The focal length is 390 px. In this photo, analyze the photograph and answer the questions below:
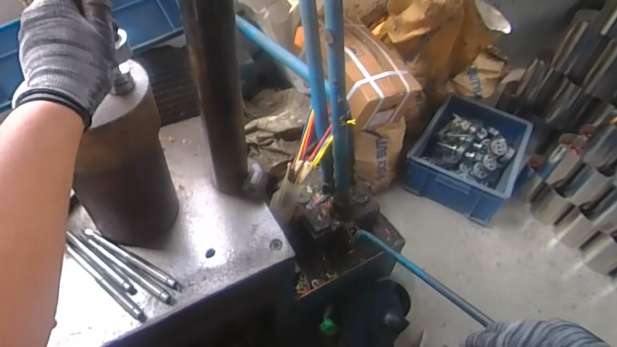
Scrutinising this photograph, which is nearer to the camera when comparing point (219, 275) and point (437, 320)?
point (219, 275)

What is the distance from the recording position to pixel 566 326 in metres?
0.35

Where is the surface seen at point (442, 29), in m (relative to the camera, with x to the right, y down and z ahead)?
(0.367, -0.396, 1.064)

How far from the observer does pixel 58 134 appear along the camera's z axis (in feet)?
1.02

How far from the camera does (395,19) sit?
3.941 ft

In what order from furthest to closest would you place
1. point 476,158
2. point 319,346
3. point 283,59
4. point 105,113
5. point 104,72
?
point 476,158 > point 319,346 > point 283,59 > point 105,113 > point 104,72

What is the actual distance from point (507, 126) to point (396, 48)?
0.46 metres

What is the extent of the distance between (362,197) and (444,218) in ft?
1.60

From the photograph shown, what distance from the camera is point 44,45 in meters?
0.34

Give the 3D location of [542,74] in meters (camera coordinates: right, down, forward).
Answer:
(0.741, -0.317, 1.239)

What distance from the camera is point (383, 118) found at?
3.739 feet

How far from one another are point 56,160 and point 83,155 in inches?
5.86

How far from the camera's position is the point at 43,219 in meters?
0.27

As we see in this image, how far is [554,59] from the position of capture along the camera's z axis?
3.897ft

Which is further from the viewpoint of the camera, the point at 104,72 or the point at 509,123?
the point at 509,123

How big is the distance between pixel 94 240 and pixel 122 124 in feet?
0.81

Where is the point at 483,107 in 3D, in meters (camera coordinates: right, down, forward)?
(0.584, -0.222, 1.307)

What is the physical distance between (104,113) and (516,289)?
1065 mm

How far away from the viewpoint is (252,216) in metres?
0.66

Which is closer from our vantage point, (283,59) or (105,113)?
(105,113)

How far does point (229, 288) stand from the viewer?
1.901 ft

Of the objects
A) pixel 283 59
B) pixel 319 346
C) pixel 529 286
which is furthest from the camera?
pixel 529 286

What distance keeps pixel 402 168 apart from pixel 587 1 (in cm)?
152.1
